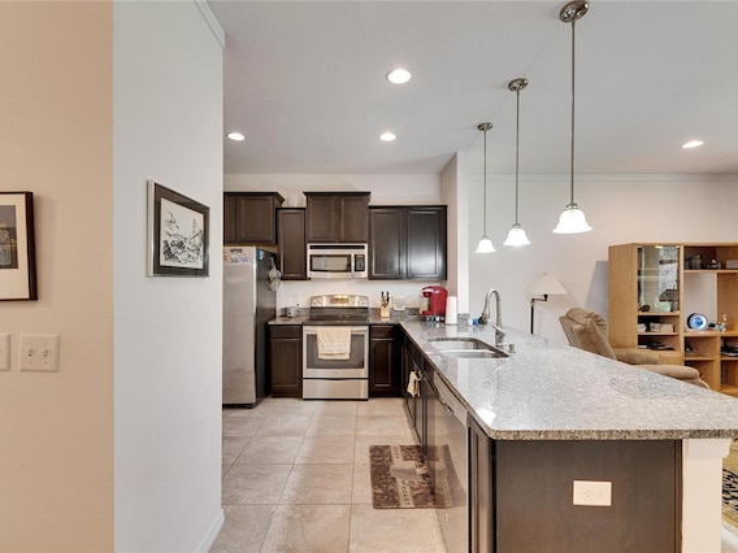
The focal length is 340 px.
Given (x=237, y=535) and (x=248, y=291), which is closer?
(x=237, y=535)

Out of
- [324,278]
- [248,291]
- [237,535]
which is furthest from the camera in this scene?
[324,278]

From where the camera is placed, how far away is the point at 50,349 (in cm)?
110

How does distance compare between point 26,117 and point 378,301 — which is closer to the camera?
point 26,117

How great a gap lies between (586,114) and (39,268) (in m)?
3.66

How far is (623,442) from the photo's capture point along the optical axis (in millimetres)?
1126

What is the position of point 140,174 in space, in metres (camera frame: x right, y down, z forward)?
(-0.81, -0.36, 1.22)

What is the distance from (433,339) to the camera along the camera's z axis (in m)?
2.76

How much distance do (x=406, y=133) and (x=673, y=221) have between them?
4085mm

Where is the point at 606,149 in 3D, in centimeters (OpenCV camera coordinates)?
(257, -137, 375)

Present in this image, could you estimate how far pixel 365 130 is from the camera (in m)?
3.19

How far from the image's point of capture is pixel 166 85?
1.37 m

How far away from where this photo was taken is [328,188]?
15.1ft

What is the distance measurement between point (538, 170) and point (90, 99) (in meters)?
4.66

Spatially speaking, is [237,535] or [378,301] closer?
[237,535]

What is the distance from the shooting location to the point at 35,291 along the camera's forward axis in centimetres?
110

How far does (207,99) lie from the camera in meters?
1.72

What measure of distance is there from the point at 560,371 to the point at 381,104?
2242mm

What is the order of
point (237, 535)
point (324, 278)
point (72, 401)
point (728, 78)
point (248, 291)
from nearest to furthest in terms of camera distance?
point (72, 401)
point (237, 535)
point (728, 78)
point (248, 291)
point (324, 278)

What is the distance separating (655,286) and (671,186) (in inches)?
60.0

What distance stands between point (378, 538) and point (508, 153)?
12.4ft

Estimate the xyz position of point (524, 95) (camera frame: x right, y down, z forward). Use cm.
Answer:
(117, -137, 261)

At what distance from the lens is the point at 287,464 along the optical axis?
2.59 meters
